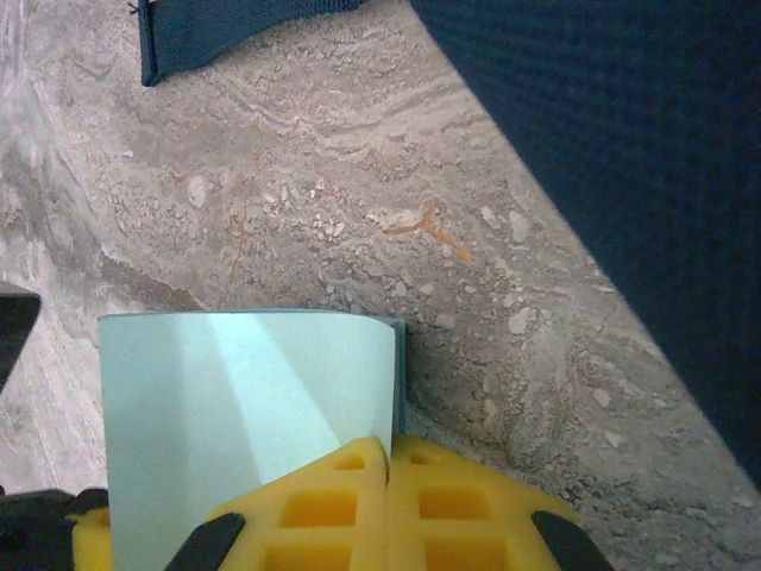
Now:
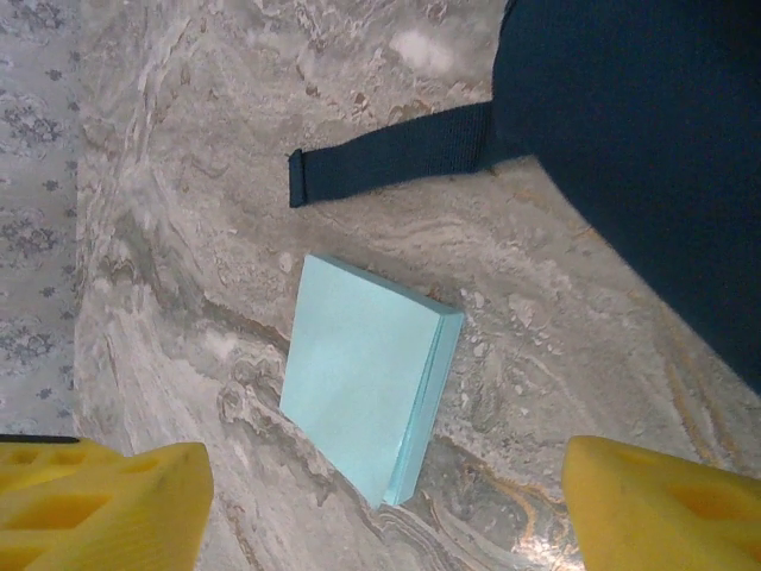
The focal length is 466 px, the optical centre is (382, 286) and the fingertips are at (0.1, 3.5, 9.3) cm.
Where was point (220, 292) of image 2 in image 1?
[119, 244]
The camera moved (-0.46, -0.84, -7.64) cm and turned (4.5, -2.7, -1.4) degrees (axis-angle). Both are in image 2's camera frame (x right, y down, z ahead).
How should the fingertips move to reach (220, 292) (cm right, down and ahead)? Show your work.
Same point in image 1: (119, 244)
Lens distortion: small
Corrected for the turn = (119, 244) rotated by (-4.5, 2.7, 1.4) degrees = (149, 275)
Shift in x = 149 - 220 = -71 px
Pixels from centre = 149 - 382 = -233 px
Depth = (focal length * move right - pixels from centre * move ahead) / shift = (466 * (-0.46) - (-233) * (-7.64)) / (-71) = (-214.36 - 1780.12) / (-71) = -1994.48 / (-71) = 28.1 cm
Right of the camera = (x - centre x) * depth / focal length = (220 - 382) * 28.1 / 466 = -9.8 cm
Down from the camera = (y - centre y) * depth / focal length = (292 - 286) * 28.1 / 466 = 0.4 cm
Offset = (right, down, depth) - fingertips = (-9.8, 0.4, 28.1) - (0.1, 3.5, 9.3) = (-9.9, -3.1, 18.8) cm
Between the fingers? no
